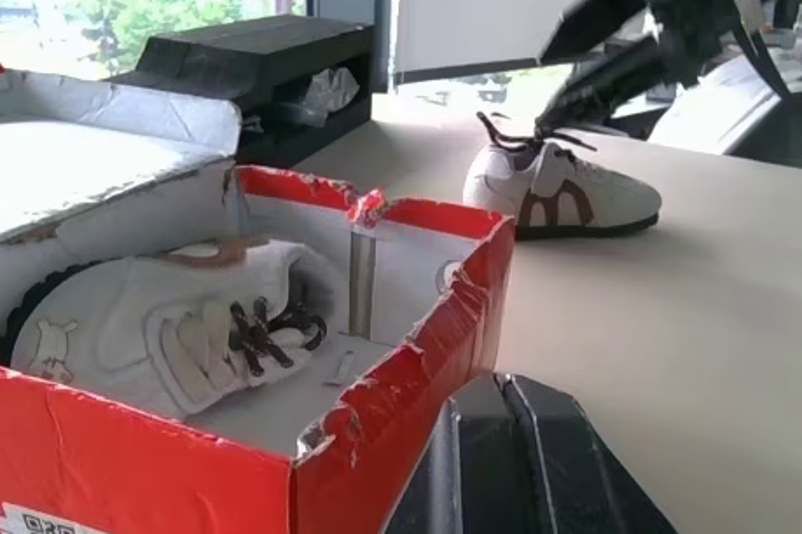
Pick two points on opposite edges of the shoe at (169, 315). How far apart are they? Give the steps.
Physical size ≈ 5.1 cm
Edge pixels: (158, 254), (188, 414)
Size in the image = √((188 − 158)² + (414 − 254)²) = 163 px
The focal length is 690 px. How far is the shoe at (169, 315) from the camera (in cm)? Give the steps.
Depth = focal length × physical size ÷ size in the image = 690 × 5.1 ÷ 163 = 21.6 cm
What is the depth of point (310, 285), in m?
0.252
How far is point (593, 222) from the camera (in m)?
0.450
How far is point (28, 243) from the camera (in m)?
0.186
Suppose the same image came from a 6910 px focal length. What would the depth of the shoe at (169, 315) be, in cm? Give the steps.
Depth = focal length × physical size ÷ size in the image = 6910 × 5.1 ÷ 163 = 216.2 cm
